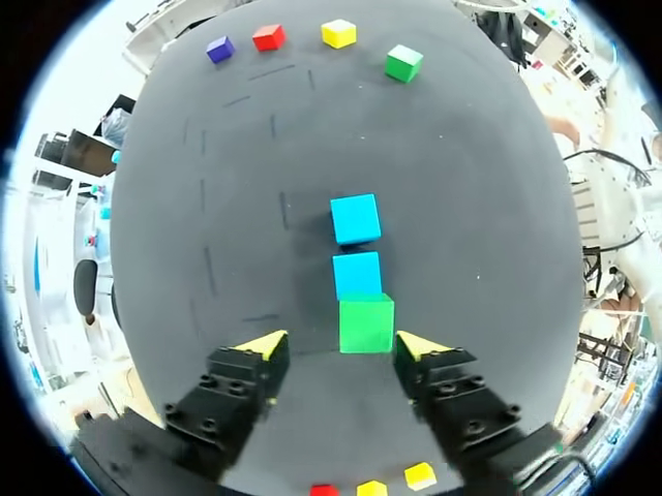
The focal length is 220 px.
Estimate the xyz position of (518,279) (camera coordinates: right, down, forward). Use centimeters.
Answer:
(18.0, 2.7, 16.6)

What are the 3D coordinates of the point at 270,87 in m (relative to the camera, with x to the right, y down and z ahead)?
(-0.078, -0.184, 0.181)

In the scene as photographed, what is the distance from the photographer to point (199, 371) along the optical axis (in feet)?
0.574

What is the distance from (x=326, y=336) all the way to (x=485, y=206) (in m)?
0.187

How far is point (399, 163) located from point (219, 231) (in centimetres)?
17.2

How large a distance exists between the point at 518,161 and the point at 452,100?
10.1 centimetres

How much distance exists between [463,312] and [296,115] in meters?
0.242

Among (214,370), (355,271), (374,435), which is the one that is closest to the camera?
(214,370)

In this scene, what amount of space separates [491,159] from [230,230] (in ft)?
0.873

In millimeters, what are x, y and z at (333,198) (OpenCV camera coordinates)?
(-6, -44, 174)

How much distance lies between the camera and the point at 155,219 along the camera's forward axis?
18.2 cm

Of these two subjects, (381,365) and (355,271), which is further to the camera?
(381,365)

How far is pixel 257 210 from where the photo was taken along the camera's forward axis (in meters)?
0.177

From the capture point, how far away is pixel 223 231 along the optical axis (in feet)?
0.583

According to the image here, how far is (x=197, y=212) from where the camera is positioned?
179mm

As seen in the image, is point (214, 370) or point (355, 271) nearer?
point (214, 370)

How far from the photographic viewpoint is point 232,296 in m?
0.176

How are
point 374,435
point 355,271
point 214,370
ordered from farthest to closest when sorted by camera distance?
point 374,435
point 355,271
point 214,370

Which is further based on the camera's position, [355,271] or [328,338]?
[328,338]

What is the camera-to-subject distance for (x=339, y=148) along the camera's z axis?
175mm

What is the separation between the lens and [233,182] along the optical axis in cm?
17.9

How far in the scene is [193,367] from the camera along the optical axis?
0.575 feet

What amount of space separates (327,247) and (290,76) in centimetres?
19.9
